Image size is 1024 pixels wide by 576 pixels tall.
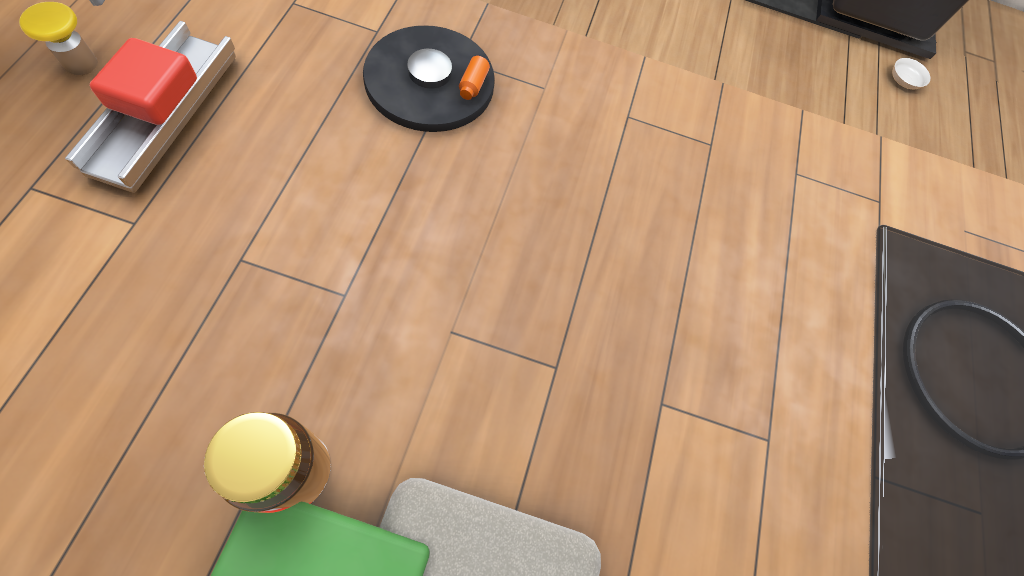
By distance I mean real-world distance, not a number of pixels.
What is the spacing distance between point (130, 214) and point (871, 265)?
879mm

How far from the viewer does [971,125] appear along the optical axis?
2.170 m

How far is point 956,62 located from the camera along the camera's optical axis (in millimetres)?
2313

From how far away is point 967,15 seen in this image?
8.048 feet

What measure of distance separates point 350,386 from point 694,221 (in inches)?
17.86

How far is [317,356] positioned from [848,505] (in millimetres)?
572

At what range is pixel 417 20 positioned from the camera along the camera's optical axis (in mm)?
761

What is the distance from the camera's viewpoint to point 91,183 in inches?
23.68

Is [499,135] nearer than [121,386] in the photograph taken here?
No

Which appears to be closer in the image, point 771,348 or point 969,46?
point 771,348

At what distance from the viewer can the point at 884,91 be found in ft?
7.162

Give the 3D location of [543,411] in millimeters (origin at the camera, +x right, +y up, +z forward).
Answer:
(33, -128, 567)

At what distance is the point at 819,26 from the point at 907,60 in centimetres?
36.8

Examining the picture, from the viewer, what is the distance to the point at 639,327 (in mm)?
619

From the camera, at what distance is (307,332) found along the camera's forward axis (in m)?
0.567

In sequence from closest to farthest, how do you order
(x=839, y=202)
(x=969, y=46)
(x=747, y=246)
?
(x=747, y=246) < (x=839, y=202) < (x=969, y=46)

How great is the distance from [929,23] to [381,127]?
2.460m

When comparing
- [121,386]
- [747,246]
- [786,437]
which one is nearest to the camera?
[121,386]

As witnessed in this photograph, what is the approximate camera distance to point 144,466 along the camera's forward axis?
1.637 feet

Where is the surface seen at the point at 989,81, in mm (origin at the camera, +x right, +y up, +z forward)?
(2004, 866, 2291)

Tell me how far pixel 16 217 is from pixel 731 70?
2.203m

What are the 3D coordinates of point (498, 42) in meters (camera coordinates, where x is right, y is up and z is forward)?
(-0.019, 0.344, 0.764)

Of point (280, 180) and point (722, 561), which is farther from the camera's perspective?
point (280, 180)
